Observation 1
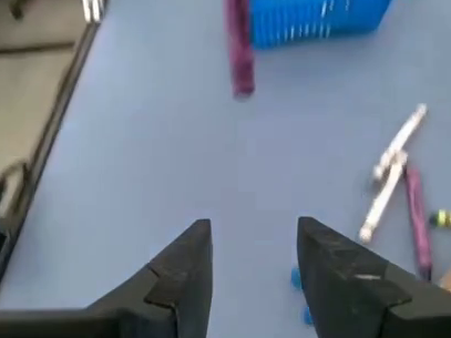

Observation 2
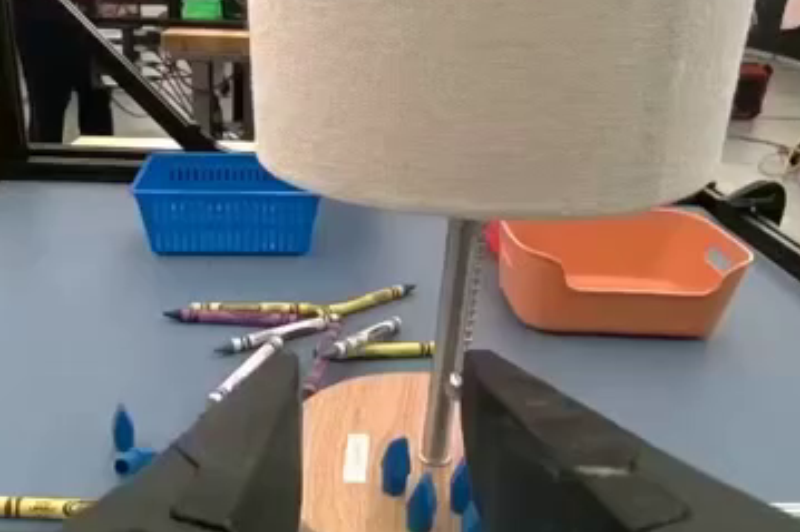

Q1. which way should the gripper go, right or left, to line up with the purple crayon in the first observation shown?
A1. Right.

